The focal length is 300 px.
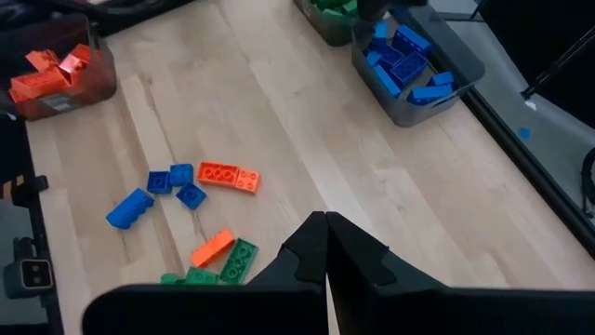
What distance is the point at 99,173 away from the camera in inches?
20.14

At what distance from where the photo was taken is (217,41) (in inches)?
23.65

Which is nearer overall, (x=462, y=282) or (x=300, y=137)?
(x=462, y=282)

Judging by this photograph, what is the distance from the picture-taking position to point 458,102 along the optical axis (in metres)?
0.522

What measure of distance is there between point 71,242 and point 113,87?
285mm

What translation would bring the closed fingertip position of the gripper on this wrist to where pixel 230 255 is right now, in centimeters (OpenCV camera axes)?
(-10.9, 10.3, 32.0)

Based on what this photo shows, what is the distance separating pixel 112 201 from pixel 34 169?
0.167 m

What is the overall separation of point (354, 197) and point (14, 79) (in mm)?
608

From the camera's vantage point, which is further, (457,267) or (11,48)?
(11,48)

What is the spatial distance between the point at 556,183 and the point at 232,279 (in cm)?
49.9

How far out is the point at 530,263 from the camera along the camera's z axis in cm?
42.7

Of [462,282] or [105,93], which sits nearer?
[462,282]

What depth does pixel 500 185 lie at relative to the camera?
469 millimetres

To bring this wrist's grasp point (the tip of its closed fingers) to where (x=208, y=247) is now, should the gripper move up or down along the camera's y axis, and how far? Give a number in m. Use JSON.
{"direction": "down", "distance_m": 0.091}

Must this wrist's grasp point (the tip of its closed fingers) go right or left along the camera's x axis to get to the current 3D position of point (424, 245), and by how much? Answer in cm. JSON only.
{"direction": "right", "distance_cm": 17.4}

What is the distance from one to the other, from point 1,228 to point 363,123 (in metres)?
0.603

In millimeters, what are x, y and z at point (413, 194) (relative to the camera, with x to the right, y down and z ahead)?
(179, 39, 471)

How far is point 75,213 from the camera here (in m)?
0.489

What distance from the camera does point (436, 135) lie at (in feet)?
1.653

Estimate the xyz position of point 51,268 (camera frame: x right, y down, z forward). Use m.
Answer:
(-0.381, 0.151, 0.458)

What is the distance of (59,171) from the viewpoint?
1.698ft

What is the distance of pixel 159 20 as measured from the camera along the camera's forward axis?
630mm

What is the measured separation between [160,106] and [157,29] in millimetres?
193

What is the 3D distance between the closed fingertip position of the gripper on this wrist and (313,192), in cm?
37.2

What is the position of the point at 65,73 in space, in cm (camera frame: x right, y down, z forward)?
(-41.2, -16.9, 52.5)

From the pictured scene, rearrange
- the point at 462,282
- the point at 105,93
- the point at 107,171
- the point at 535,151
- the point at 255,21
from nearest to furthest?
the point at 462,282, the point at 107,171, the point at 105,93, the point at 255,21, the point at 535,151

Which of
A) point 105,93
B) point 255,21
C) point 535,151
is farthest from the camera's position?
point 535,151
